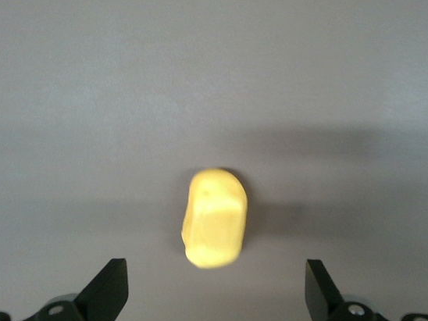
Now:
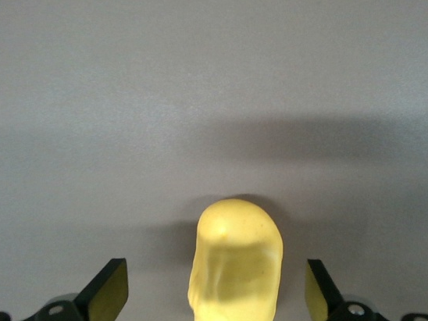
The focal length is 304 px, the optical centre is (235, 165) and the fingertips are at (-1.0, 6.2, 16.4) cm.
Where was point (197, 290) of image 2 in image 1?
[188, 229]
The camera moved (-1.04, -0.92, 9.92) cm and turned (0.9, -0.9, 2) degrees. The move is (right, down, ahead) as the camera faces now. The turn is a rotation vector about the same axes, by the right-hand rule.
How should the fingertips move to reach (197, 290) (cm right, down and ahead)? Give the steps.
Same point in image 1: (188, 229)
Lens distortion: small
With the camera's turn undone = (188, 229) rotated by (-0.9, 0.9, -2) degrees = (195, 235)
Shift in y = 235 - 290 = -55 px
Pixels from centre = 235 - 165 = 70 px
Depth = (focal length * move down - pixels from centre * move ahead) / shift = (304 * (-0.92) - 70 * 9.92) / (-55) = (-279.68 - 694.4) / (-55) = -974.08 / (-55) = 17.7 cm
Right of the camera ≈ -2.3 cm
Down from the camera ≈ 7.4 cm
Offset = (right, down, depth) - fingertips = (-2.3, 7.4, 17.7) - (-1.0, 6.2, 16.4) = (-1.3, 1.2, 1.3) cm
Is that point where the fingertips would close? maybe
